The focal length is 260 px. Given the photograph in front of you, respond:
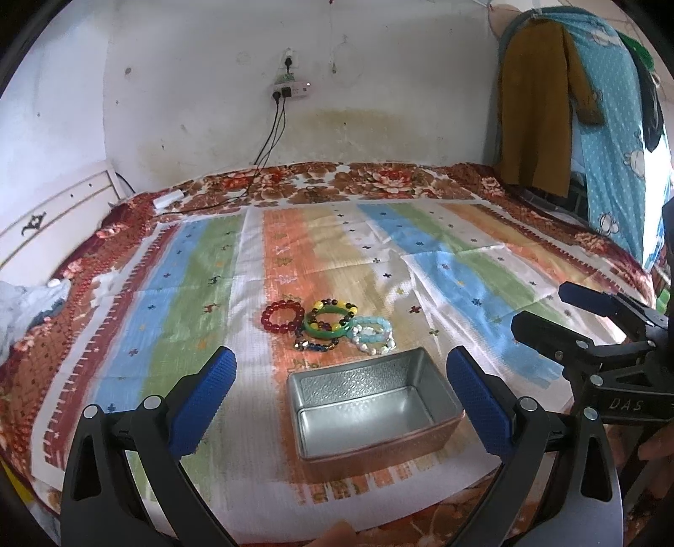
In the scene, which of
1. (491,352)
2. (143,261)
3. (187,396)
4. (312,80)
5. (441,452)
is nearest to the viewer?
(187,396)

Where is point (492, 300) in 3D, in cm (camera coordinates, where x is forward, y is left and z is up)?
(43.5, -28.9, -4.3)

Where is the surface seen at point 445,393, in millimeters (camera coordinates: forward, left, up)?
(208, -95, -106)

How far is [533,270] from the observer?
0.528m

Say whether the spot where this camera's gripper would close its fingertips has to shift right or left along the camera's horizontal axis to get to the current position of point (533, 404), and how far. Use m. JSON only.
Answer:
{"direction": "right", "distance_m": 0.063}

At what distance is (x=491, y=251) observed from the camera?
1.994 feet

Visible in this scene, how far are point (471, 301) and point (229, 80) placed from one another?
4.029ft

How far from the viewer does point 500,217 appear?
883mm

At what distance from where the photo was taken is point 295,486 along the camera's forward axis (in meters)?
0.181

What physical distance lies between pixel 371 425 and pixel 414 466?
0.066m

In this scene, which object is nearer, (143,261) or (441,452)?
(441,452)

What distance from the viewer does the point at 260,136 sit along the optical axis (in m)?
0.998

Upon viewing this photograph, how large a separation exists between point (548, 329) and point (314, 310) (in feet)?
1.088

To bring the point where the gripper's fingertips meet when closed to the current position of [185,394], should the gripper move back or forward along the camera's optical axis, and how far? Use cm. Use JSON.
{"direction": "back", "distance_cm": 5.9}

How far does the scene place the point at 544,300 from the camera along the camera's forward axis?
1.388 ft

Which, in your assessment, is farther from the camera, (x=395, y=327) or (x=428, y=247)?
(x=428, y=247)

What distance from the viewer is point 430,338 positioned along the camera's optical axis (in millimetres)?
351

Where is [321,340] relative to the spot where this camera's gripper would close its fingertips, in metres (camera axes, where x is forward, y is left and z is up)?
(0.232, 0.029, -0.054)

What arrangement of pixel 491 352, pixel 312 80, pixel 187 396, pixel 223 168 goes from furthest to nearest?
pixel 223 168 > pixel 312 80 > pixel 491 352 > pixel 187 396

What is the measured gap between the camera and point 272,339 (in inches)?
13.91

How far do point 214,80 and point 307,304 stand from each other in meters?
1.109

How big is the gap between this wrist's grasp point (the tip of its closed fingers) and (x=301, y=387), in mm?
136

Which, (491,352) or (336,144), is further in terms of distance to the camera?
(336,144)

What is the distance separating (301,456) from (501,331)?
14.19 inches

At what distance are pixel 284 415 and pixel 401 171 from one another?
3.635 ft

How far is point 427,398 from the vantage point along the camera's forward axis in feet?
0.808

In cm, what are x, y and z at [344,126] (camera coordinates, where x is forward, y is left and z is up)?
(105.5, -1.2, 70.7)
